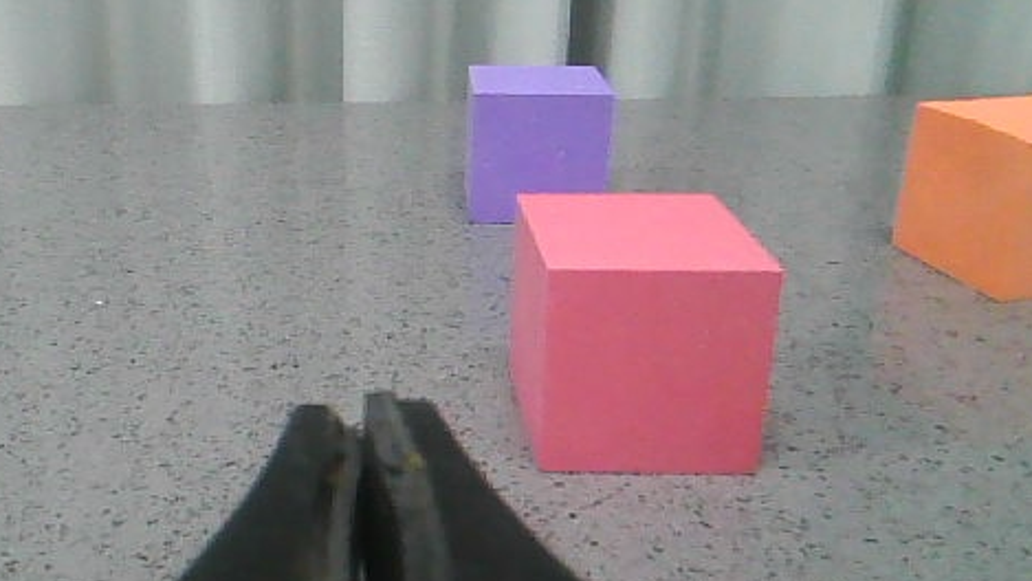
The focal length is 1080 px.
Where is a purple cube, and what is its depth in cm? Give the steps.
Pixel: (540, 117)
Edge pixels: (469, 144), (610, 144)
Size in the image = 610 - 469 = 141 px
Physical size ~ 6.1 cm
Depth = focal length * physical size / size in the image = 1080 * 6.1 / 141 = 46.7 cm
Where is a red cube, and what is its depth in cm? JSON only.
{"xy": [648, 298], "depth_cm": 27.8}
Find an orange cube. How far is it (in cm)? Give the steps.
Pixel: (980, 199)
Edge pixels: (976, 100), (976, 289)
Size in the image = 289 - 100 = 189 px
Physical size ~ 7.4 cm
Depth = focal length * physical size / size in the image = 1080 * 7.4 / 189 = 42.3 cm
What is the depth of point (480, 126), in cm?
47.0
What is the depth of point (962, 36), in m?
0.73
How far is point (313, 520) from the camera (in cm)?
9.1
